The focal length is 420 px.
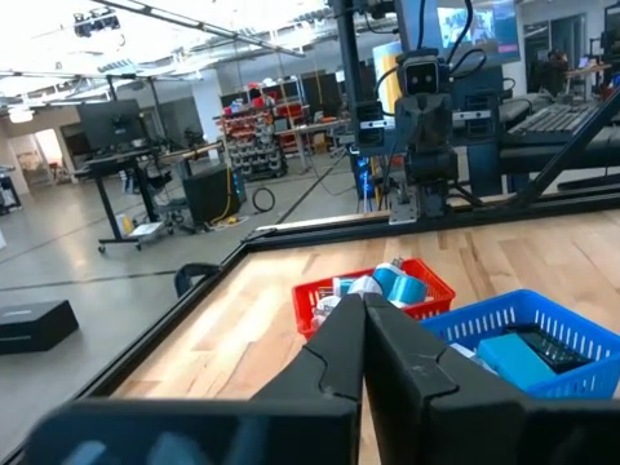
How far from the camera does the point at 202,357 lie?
0.485 metres

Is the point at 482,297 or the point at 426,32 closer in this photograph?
the point at 482,297

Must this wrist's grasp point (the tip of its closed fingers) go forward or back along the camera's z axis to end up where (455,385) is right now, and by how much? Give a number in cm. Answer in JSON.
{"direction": "back", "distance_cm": 4.9}

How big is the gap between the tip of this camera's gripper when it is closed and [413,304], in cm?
28.6

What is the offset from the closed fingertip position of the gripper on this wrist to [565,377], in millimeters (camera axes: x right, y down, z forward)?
(149, 73, 150)

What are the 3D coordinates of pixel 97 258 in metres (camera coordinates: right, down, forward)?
(-2.031, 0.254, 4.058)

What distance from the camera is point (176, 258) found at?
3.618 meters

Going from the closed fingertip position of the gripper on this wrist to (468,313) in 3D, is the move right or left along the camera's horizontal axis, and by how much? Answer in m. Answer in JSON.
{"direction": "right", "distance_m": 0.124}

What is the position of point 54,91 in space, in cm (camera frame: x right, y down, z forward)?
(-303.6, -168.5, 506.4)

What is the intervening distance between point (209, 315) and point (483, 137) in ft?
1.476

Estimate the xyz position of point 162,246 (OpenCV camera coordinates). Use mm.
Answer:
(-1420, 131, 4072)

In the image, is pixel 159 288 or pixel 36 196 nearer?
pixel 159 288

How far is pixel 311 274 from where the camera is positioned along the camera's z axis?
2.138 feet

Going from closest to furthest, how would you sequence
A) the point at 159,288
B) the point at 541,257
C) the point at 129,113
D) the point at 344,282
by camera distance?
the point at 344,282 → the point at 541,257 → the point at 159,288 → the point at 129,113

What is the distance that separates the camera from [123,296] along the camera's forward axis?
121.73 inches

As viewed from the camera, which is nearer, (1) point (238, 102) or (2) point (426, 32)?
(2) point (426, 32)

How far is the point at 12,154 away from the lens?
536.2cm

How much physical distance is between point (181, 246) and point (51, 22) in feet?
9.861

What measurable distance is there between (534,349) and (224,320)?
37.8 cm

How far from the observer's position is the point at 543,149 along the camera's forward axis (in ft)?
2.998

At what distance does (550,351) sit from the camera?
0.314 metres

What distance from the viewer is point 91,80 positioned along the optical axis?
507.3 cm

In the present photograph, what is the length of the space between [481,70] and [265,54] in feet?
14.136

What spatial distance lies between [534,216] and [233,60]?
4.957 m

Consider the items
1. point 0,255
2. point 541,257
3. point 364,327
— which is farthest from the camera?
point 0,255

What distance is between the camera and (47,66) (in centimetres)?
482.5

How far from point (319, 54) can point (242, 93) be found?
1052 mm
